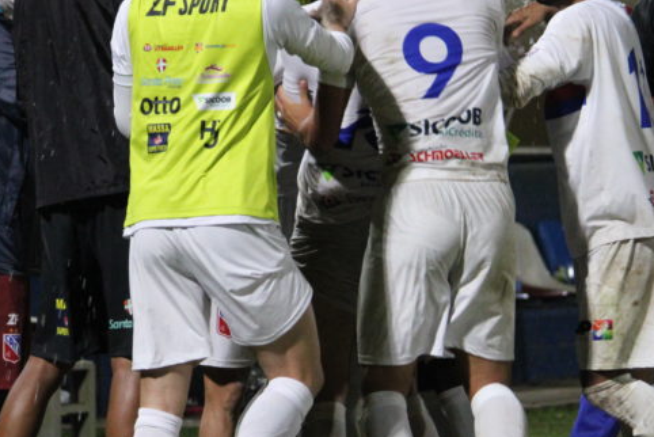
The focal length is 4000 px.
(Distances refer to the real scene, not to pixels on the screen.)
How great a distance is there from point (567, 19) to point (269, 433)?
6.81 ft

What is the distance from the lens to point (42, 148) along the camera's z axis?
1278cm

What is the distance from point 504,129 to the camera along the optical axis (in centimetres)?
1226

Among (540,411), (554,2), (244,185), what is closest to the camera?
(244,185)

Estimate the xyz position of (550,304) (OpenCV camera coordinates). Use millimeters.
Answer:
(1807, 698, 32388)

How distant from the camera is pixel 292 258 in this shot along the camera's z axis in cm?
1196

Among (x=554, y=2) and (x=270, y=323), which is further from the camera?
(x=554, y=2)

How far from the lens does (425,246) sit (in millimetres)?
11974

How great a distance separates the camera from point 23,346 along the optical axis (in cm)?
1387

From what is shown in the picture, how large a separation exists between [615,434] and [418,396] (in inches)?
120

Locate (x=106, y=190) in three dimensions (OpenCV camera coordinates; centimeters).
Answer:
(-69, -9, 1251)

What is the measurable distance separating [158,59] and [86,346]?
64.3 inches

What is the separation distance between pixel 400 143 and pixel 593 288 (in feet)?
3.18

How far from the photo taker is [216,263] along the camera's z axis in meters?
11.4

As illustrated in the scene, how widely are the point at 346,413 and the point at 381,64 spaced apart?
66.0 inches

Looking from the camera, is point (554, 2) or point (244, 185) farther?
point (554, 2)

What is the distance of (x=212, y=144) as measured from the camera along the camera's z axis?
37.6 feet

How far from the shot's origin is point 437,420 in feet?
46.0

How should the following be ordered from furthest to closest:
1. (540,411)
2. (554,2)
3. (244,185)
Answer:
(540,411) > (554,2) > (244,185)

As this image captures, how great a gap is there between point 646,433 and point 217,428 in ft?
4.76

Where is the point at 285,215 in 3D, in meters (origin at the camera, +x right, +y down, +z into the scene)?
(-0.15, -0.01, 14.16)

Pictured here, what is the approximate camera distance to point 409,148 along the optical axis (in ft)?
39.9

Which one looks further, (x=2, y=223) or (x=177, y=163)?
(x=2, y=223)
